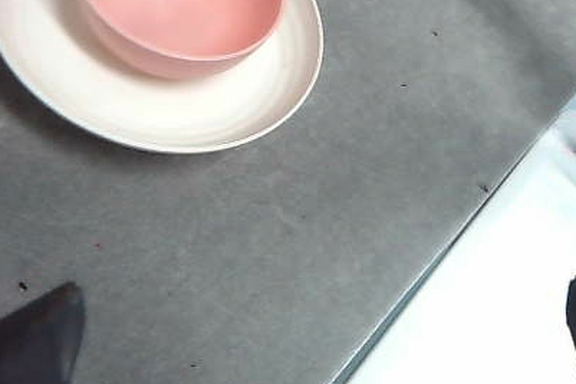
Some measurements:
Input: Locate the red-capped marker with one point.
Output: I can't see the red-capped marker here.
